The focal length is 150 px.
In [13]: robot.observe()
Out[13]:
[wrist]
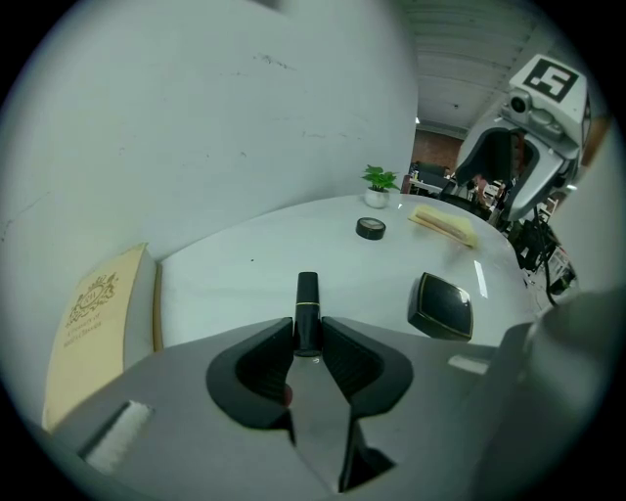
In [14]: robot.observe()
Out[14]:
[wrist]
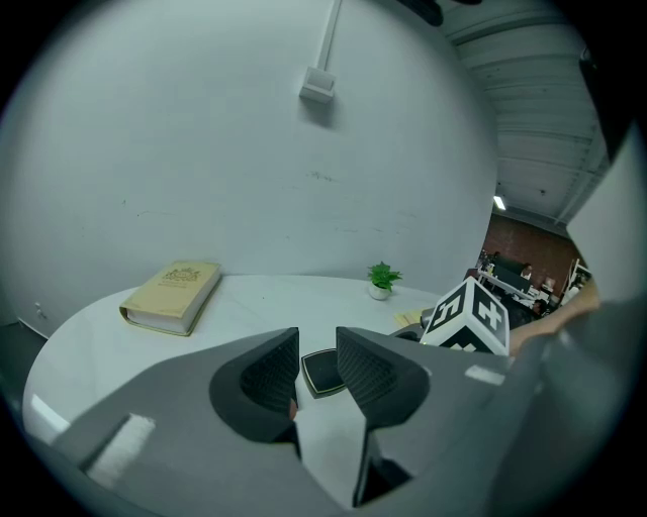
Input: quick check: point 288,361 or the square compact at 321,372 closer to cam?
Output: Point 288,361.
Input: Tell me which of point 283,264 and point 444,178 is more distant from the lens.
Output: Point 444,178.
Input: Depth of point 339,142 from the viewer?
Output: About 39.3 cm.
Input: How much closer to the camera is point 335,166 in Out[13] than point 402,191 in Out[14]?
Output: 12.1 cm.
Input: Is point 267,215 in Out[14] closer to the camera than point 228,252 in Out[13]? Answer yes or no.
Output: No.
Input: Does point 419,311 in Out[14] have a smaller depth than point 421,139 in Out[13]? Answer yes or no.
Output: Yes.
